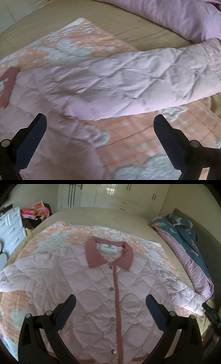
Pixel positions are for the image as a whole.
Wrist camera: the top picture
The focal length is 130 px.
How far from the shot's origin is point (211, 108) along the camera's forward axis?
0.721ft

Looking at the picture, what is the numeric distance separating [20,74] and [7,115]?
151mm

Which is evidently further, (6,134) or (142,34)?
(142,34)

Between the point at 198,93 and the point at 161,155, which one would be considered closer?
the point at 161,155

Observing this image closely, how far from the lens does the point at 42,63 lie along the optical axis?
423 mm

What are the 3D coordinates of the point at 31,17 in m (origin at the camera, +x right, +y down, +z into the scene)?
(-0.763, -0.690, 0.972)

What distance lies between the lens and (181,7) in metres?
0.33

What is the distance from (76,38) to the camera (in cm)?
47.4

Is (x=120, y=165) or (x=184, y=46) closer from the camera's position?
(x=120, y=165)

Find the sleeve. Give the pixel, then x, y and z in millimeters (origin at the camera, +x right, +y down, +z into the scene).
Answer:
(144, 79), at (68, -21, 257)

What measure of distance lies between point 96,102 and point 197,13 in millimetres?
395

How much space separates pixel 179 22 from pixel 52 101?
17.36 inches

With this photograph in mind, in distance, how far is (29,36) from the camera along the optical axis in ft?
2.11

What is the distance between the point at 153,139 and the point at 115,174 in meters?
0.09

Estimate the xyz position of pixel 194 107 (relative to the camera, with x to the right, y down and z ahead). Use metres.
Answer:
(0.172, 0.039, 0.227)

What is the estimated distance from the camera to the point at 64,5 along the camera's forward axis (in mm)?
900

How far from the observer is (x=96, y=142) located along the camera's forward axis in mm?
235

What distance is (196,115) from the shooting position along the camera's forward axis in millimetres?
217
